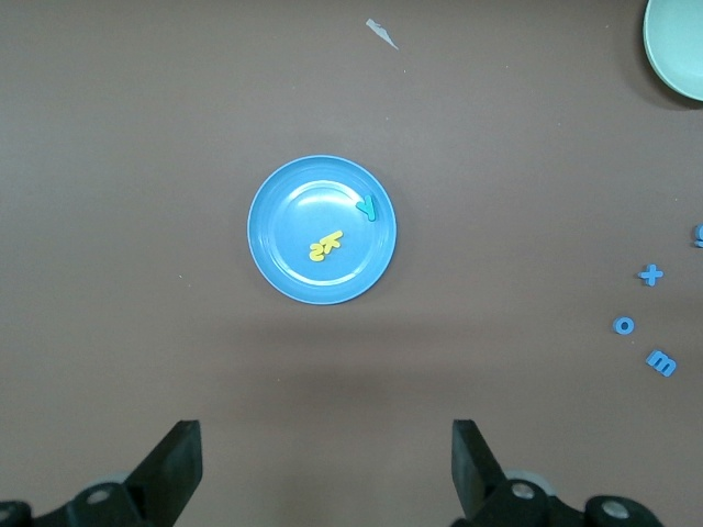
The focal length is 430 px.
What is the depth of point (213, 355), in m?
0.611
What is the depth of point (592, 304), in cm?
59.2
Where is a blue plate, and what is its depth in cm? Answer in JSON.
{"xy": [292, 210], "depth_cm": 58.1}
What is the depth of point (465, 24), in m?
0.557
